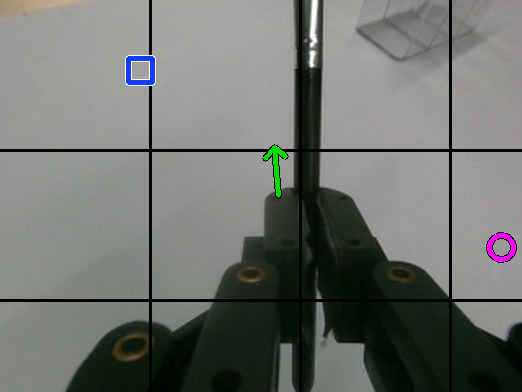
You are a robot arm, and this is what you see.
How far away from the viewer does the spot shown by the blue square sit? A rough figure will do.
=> roughly 26 centimetres
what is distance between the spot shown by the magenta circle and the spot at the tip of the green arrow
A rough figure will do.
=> roughly 15 centimetres
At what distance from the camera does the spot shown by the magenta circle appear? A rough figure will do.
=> roughly 20 centimetres
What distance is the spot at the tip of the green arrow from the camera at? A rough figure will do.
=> roughly 23 centimetres
